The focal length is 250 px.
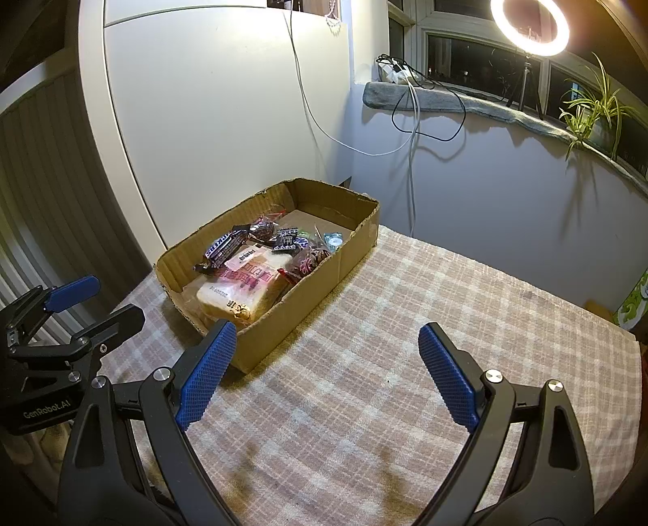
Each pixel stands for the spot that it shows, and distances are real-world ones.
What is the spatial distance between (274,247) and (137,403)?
0.249 meters

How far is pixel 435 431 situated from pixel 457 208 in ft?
2.099

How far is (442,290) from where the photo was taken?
0.281m

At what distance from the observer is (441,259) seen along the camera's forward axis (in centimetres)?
31.8

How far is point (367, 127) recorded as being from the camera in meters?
0.673

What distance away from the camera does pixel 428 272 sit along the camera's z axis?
30.3 centimetres

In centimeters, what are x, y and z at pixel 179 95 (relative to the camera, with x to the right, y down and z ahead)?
(-21.5, -23.6, 26.5)

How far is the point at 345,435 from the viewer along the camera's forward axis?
0.168 meters

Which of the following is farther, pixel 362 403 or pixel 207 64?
pixel 207 64

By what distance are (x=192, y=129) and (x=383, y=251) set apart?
1.135 feet

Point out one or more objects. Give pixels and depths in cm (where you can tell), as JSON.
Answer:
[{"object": "wrapped bread slice", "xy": [239, 299], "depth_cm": 22.9}, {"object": "shallow cardboard box", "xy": [324, 291], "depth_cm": 26.9}, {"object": "plaid tablecloth", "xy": [445, 304], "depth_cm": 26.5}, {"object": "green package", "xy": [636, 304]}]

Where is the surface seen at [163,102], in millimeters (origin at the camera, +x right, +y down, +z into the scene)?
(-231, -217, 250)

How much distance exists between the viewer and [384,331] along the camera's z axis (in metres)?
0.246

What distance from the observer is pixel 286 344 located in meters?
0.240

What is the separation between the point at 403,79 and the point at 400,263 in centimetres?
59.7

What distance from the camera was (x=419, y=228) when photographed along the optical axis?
0.769 metres

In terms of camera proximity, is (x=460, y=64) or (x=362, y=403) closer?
(x=362, y=403)

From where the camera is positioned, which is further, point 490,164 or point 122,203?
point 490,164
